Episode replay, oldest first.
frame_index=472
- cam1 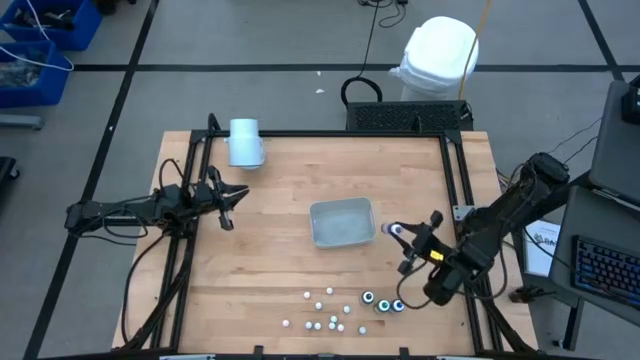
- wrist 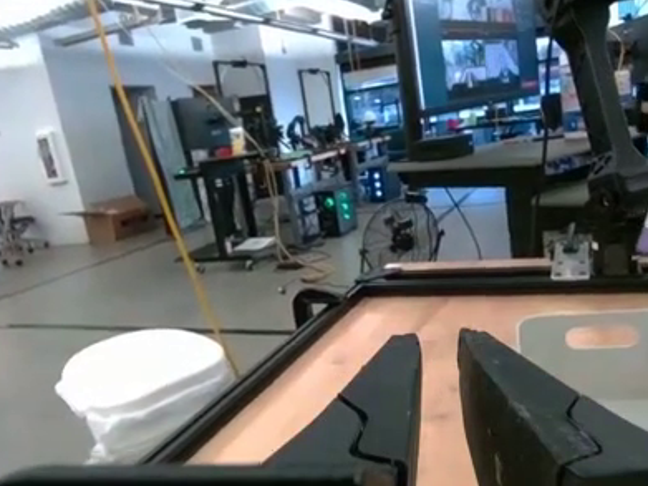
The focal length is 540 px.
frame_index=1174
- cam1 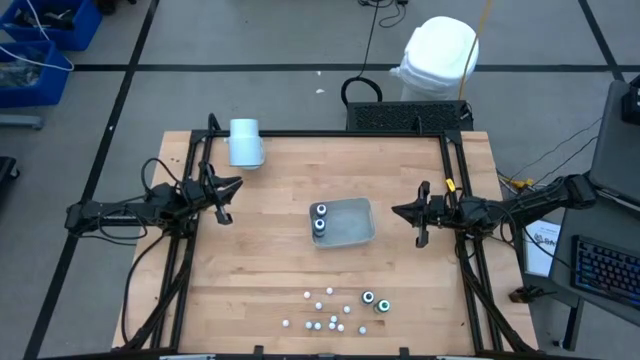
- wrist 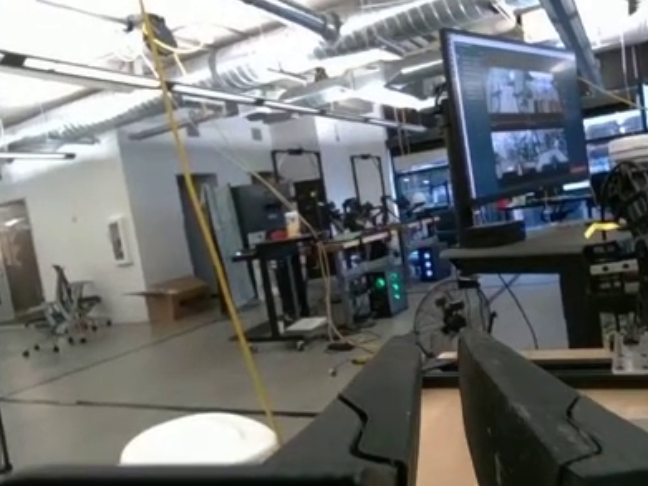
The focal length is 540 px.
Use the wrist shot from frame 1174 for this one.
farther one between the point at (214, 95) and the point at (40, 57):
the point at (214, 95)
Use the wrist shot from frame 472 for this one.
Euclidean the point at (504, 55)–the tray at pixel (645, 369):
1310 millimeters
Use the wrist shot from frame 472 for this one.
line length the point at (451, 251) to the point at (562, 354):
3015 millimeters
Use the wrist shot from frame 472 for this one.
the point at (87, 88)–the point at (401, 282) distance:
6398 millimeters
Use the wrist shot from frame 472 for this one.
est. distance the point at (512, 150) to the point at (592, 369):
969 millimeters
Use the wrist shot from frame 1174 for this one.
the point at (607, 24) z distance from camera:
4688 millimeters
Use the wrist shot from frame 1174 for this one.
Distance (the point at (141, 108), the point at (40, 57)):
2195 millimeters
